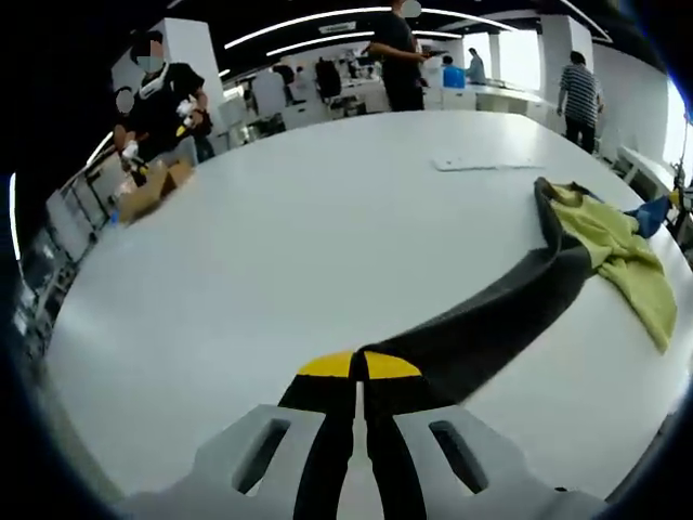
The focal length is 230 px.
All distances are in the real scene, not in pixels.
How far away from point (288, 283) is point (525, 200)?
14.81 inches

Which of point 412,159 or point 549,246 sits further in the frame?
point 412,159

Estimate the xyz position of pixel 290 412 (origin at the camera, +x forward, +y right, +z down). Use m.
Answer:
(0.060, -0.021, 0.051)

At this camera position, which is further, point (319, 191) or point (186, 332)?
point (319, 191)

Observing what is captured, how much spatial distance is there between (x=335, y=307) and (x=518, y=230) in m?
0.255

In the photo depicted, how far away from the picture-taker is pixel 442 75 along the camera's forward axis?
5.449 ft

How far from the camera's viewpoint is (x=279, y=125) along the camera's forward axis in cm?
211.3

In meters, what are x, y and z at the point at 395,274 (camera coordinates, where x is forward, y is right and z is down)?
(0.236, 0.041, 0.019)

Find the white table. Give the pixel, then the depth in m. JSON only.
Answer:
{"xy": [282, 228], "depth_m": 0.325}

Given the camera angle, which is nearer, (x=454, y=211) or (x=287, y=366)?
(x=287, y=366)

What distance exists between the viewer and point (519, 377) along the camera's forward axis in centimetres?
13.7

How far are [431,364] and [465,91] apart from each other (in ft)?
8.444

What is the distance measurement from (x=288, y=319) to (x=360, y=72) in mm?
6272

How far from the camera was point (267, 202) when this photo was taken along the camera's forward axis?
39.1cm

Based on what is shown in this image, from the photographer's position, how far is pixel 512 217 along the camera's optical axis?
0.272 m

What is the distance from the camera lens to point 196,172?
72.8 centimetres

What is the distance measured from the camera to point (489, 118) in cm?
68.5

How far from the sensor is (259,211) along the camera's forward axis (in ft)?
1.223
